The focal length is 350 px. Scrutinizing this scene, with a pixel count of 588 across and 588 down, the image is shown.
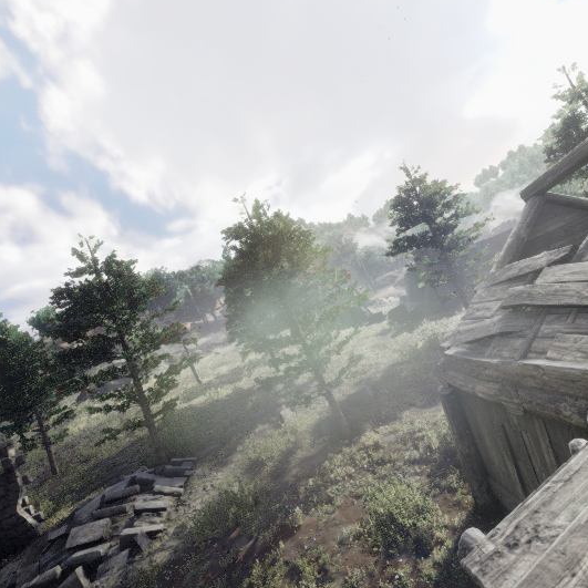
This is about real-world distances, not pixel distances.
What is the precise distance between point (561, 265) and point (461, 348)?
259 centimetres

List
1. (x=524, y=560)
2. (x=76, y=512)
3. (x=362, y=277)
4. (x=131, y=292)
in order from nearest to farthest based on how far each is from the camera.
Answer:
(x=524, y=560) < (x=76, y=512) < (x=131, y=292) < (x=362, y=277)

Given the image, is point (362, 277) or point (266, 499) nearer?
point (266, 499)

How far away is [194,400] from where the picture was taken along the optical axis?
27255 millimetres

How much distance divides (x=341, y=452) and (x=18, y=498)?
45.8 ft

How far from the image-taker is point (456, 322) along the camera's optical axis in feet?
82.1

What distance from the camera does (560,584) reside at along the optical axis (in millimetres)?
2387

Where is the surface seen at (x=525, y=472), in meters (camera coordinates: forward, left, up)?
(6.30, -4.14, -3.17)

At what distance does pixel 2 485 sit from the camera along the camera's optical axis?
16232mm

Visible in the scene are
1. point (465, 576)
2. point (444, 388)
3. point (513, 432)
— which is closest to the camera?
point (513, 432)

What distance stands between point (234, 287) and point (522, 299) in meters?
11.2

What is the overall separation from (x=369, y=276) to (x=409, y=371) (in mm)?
45035

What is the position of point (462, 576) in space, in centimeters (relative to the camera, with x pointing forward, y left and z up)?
(674, -314, -521)

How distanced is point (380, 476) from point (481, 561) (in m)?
8.32

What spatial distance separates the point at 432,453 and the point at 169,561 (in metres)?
8.13

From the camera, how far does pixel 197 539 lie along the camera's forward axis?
10883 millimetres

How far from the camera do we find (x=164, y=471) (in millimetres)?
15901

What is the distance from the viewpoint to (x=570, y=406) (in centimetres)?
447

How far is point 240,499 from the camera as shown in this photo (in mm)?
12149

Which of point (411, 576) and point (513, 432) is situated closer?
point (513, 432)

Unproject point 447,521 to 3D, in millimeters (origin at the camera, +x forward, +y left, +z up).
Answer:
(8124, -3486, -5081)

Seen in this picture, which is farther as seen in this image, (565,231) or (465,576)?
(565,231)

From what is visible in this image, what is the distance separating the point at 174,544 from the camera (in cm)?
1161
